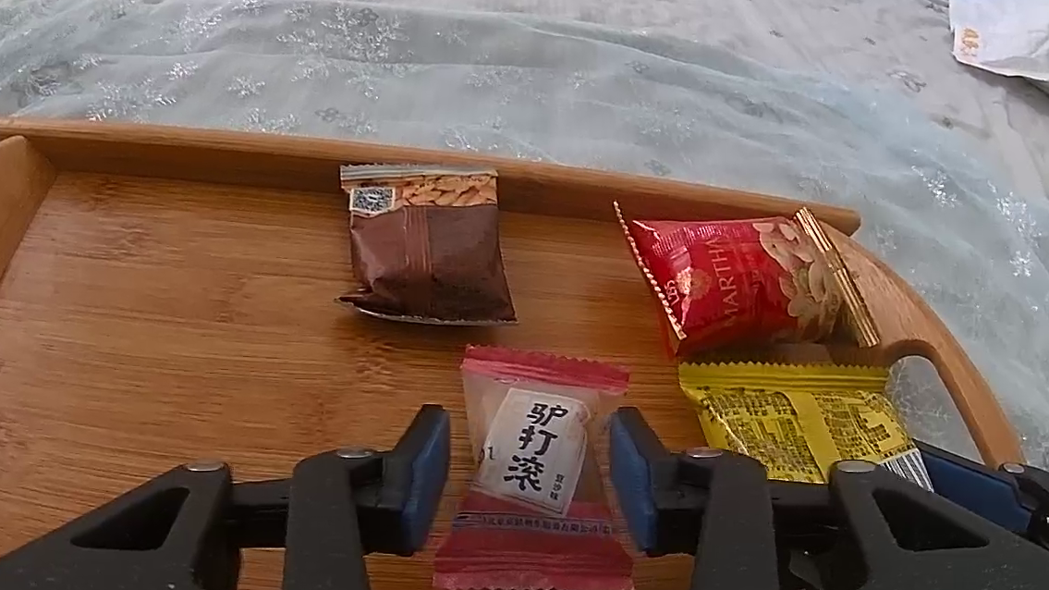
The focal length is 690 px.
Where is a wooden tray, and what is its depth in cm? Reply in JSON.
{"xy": [105, 309], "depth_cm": 18.2}
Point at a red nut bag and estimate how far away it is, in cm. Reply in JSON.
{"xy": [741, 274], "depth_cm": 21.4}
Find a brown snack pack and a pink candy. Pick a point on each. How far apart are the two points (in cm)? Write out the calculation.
Brown snack pack: at (428, 249), depth ≈ 21.2 cm
Pink candy: at (533, 466), depth ≈ 15.6 cm
Offset across the image ≈ 6.1 cm
Depth offset = 21.2 − 15.6 = 5.6 cm
Straight-line distance = √(offset across the image² + depth offset²) = √(6.1² + 5.6²) = 8.3 cm
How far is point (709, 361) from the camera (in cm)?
21.7
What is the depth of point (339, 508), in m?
0.08
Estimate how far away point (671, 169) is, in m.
0.32
